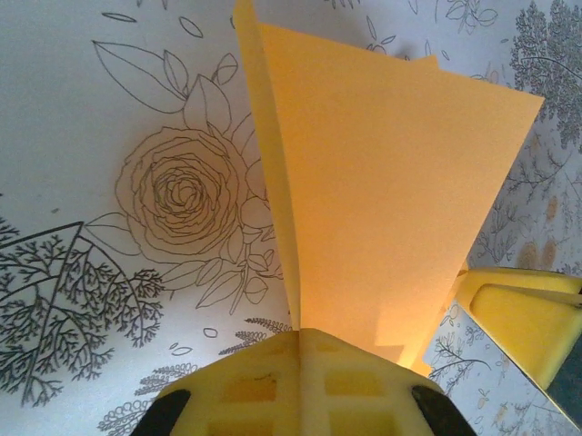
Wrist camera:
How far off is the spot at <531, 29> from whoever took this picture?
~22 centimeters
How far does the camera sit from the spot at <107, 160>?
~9 centimeters
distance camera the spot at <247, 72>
~11 centimeters
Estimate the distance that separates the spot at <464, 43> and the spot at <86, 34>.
~17 centimeters
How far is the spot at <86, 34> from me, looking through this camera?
~9 centimeters
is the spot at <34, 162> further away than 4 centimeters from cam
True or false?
true
